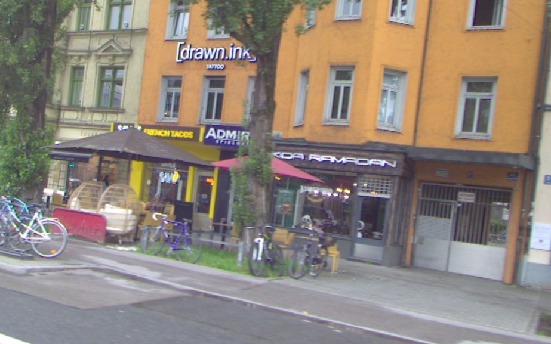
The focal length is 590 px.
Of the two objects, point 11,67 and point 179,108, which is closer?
point 11,67

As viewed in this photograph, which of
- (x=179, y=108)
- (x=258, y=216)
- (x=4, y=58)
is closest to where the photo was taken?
(x=258, y=216)

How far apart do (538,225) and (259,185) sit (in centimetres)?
922

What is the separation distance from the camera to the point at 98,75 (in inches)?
1021

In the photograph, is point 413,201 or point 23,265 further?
point 413,201

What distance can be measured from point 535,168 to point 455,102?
3.07 meters

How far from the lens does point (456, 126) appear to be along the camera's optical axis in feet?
64.0

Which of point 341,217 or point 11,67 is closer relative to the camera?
point 11,67

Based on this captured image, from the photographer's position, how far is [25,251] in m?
10.4

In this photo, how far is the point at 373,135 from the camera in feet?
63.1

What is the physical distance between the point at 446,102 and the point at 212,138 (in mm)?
7931

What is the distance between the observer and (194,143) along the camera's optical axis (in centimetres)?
2331

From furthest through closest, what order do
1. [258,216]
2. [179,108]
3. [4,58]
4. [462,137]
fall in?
1. [179,108]
2. [462,137]
3. [4,58]
4. [258,216]

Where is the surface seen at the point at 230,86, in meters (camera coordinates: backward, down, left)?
(-23.02, -3.20, 1.81)

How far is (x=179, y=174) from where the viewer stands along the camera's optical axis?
89.5 ft

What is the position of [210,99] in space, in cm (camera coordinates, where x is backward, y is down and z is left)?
(-2417, -288, 271)

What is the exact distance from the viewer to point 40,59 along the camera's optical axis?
17571 millimetres

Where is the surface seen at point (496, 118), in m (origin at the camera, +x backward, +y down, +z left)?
(-19.04, -1.53, -6.65)

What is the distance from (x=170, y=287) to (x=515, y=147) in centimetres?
1288

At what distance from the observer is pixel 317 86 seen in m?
19.9

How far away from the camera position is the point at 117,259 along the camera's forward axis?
11884 millimetres

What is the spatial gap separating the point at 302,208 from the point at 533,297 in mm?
8400

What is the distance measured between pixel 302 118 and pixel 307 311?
12.4 metres
